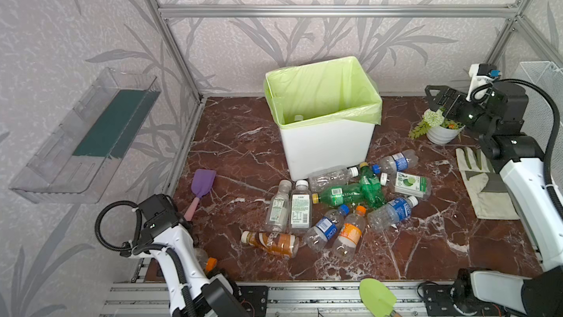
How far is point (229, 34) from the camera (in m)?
1.063
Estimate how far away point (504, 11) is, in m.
0.971
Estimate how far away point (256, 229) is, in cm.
87.6
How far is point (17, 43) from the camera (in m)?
0.535
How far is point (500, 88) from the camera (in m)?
0.564
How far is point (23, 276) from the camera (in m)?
0.551
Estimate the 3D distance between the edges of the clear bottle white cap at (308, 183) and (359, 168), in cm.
17.4
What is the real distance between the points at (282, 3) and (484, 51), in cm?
79.1
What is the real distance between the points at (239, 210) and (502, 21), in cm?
111.0
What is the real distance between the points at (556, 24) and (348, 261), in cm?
91.7
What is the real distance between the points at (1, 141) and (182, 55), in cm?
65.5
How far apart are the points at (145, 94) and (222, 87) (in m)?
0.529
